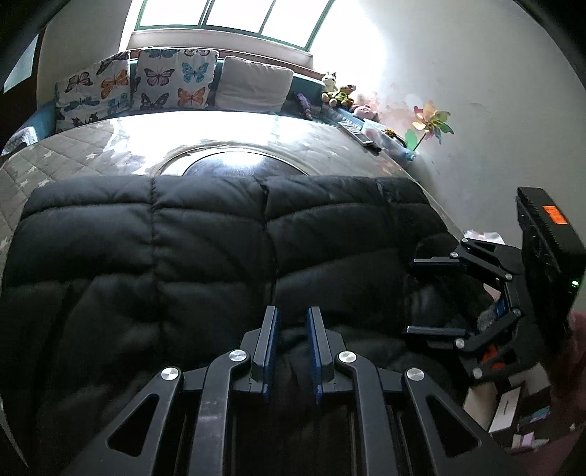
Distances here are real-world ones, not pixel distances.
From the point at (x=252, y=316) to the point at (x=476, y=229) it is 1795 mm.
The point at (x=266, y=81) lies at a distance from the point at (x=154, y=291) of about 2002 mm.
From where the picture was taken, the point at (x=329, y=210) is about 188 mm away.
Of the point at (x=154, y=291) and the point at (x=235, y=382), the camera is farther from the point at (x=154, y=291).
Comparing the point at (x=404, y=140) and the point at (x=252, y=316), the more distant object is the point at (x=404, y=140).
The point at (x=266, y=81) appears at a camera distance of 1470 mm.
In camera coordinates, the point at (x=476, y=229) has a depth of 1255 mm.
